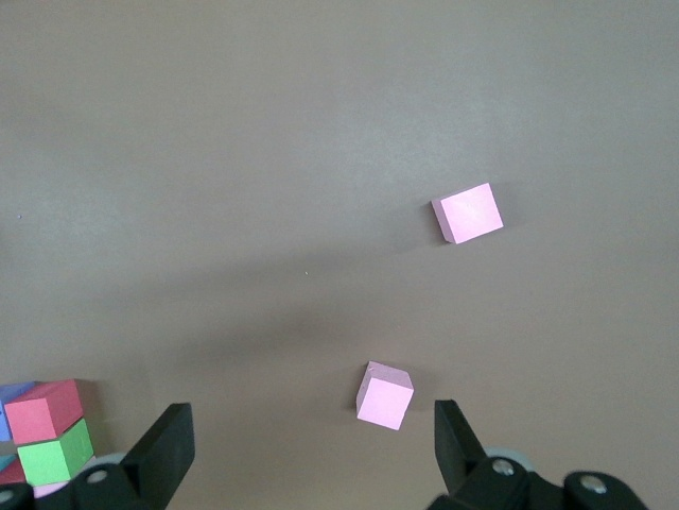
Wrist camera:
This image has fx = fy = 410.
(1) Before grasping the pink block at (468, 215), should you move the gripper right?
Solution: yep
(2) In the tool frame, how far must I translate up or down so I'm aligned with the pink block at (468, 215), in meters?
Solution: up: 0.071 m
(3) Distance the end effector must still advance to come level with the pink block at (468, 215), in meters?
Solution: 0.353 m
